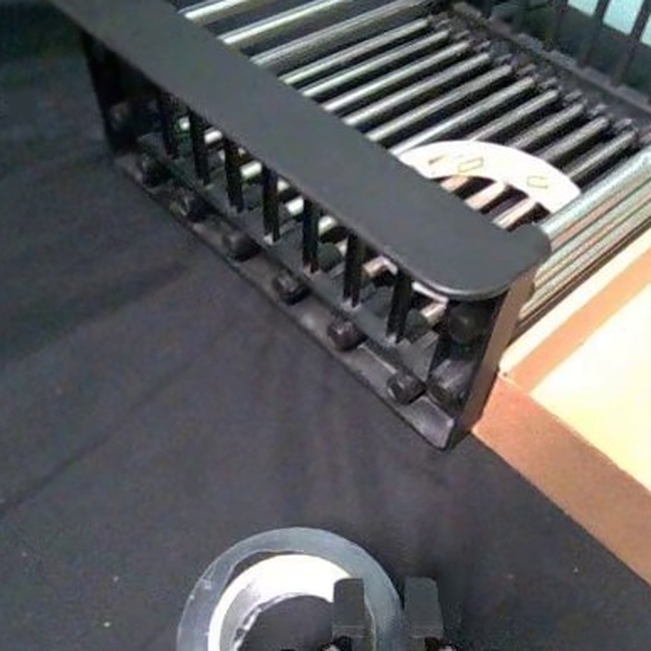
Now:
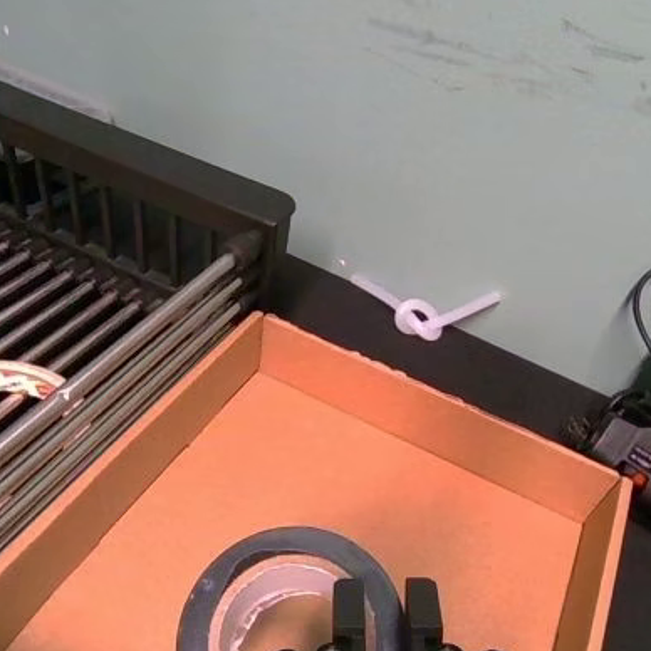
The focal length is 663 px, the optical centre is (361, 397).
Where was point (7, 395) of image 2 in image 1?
[491, 182]
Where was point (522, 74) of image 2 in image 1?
out of view
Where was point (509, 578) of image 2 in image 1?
out of view
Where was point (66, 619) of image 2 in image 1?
[560, 405]
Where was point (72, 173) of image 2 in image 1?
out of view
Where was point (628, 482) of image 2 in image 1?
out of view
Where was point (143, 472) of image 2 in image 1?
[639, 281]
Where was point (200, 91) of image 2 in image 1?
out of view
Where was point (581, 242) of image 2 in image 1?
out of view
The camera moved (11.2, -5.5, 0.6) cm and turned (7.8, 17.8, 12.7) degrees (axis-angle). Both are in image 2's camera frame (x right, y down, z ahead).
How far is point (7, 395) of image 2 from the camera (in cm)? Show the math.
Same point in image 1: (491, 182)
Lens distortion: small
With the camera's turn undone = (491, 182) rotated by (-7.8, -17.8, -12.7) degrees = (245, 279)
Disparity in x = 245 − 7 = 238 px
Pixels from centre = 245 − 361 = -116 px
Depth = (focal length × move right − pixels from centre × move ahead) ÷ disparity = (663 × 11.2 − (-116) × 0.6) ÷ 238 = (7425.6 − (-69.6)) ÷ 238 = 7495.2 ÷ 238 = 31.5 cm
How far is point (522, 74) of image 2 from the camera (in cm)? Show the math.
Same point in image 1: out of view, so can't triangulate
Estimated depth ≈ 31.6 cm
